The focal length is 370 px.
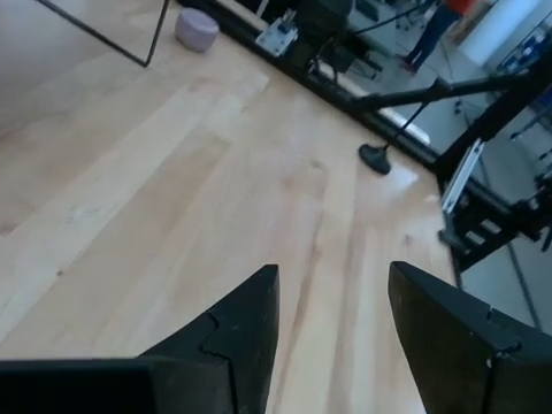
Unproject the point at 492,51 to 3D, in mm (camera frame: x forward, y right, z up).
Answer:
(4623, 2797, 2013)

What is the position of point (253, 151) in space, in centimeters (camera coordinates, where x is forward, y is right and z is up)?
(49.5, -2.9, 7.4)

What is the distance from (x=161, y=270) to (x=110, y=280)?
4.0cm

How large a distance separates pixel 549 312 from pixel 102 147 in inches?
122.96

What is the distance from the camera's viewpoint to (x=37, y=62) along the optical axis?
1.342 ft

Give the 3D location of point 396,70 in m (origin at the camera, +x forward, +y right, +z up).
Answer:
(3.586, 1.180, 1.337)

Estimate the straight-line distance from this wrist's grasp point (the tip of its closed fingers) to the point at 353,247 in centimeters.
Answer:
37.0

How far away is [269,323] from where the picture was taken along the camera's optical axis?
3.38 inches

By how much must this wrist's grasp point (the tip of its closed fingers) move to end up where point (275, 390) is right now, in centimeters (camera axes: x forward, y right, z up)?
(19.1, -1.7, -12.8)

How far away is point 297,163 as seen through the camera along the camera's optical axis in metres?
0.528

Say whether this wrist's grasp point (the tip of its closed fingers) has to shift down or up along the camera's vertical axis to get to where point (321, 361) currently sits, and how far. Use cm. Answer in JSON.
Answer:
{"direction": "down", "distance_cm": 12.1}

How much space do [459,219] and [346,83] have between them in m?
0.384

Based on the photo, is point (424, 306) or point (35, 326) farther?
point (35, 326)

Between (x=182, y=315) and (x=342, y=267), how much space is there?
20.2 centimetres

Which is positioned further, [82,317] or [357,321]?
[357,321]

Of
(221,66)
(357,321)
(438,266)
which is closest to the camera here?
(357,321)

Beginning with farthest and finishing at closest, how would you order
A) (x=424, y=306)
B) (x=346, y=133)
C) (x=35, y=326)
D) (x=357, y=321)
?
(x=346, y=133) > (x=357, y=321) > (x=35, y=326) > (x=424, y=306)

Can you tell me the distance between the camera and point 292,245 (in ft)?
1.372

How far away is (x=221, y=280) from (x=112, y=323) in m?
0.099

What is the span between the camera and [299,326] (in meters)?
0.351

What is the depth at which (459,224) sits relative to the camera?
80.0 cm

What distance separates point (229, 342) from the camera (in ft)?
0.207

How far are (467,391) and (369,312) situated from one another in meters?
0.361

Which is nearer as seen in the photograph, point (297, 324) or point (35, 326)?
point (35, 326)

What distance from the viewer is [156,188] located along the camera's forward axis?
1.238ft

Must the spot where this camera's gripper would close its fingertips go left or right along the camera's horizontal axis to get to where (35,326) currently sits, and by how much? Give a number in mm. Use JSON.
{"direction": "left", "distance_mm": 175}

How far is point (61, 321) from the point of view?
0.260 meters
